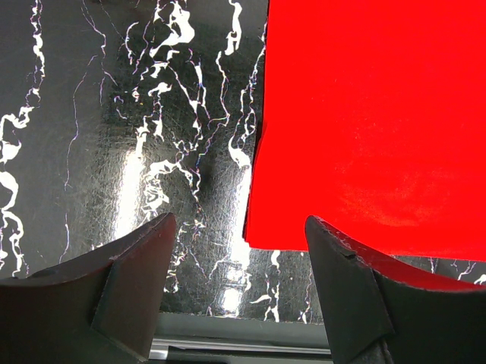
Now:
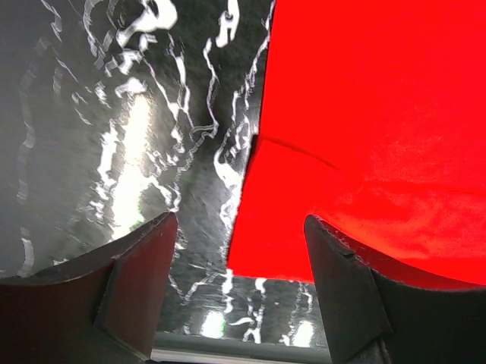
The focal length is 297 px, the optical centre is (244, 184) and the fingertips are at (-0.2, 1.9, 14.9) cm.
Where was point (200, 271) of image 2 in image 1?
[220, 248]
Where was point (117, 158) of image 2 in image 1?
[148, 147]
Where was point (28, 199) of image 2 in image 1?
[74, 188]
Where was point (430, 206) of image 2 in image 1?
[412, 177]
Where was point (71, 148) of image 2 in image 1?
[110, 139]
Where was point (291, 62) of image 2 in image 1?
[284, 64]
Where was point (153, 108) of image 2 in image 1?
[177, 103]
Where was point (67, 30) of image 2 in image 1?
[111, 47]
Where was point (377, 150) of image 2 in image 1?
[360, 131]
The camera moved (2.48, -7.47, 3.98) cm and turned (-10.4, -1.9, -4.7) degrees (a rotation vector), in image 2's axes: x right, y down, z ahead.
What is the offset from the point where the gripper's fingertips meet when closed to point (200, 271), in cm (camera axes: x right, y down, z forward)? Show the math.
Match in image 1: (220, 248)
Lens distortion: small
Without the rotation = (220, 248) rotated by (10.4, 1.9, 4.7) degrees = (227, 191)
Shift in y = 191 - 271 = -80 px
Pixels from centre = 191 - 184 = 7 px
Depth = (focal length · move down - pixels from centre · move ahead) / shift = (297 · (-7.47) - 7 · 3.98) / (-80) = (-2218.59 - 27.86) / (-80) = -2246.45 / (-80) = 28.1 cm
Right of the camera = (x - centre x) · depth / focal length = (200 - 244) · 28.1 / 297 = -4.2 cm
Down from the camera = (y - centre y) · depth / focal length = (271 - 184) · 28.1 / 297 = 8.2 cm
From the fingertips = (right, down, depth) - fingertips = (-4.2, 8.2, 28.1) - (-0.2, 1.9, 14.9) = (-4.0, 6.3, 13.2) cm
If I closed now, would that point be between the fingertips? no
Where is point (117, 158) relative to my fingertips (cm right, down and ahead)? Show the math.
Match in image 1: (148, 147)
Lens distortion: small
Without the rotation = (148, 147) rotated by (10.4, 1.9, 4.7) degrees = (161, 83)
Shift in y = 83 - 158 = -75 px
Pixels from centre = 83 - 184 = -101 px
Depth = (focal length · move down - pixels from centre · move ahead) / shift = (297 · (-7.47) - (-101) · 3.98) / (-75) = (-2218.59 - (-401.98)) / (-75) = -1816.61 / (-75) = 24.2 cm
Right of the camera = (x - centre x) · depth / focal length = (117 - 244) · 24.2 / 297 = -10.3 cm
Down from the camera = (y - centre y) · depth / focal length = (158 - 184) · 24.2 / 297 = -2.1 cm
From the fingertips = (right, down, depth) - fingertips = (-10.3, -2.1, 24.2) - (-0.2, 1.9, 14.9) = (-10.1, -4.0, 9.3) cm
If I closed now, would that point be between the fingertips? no
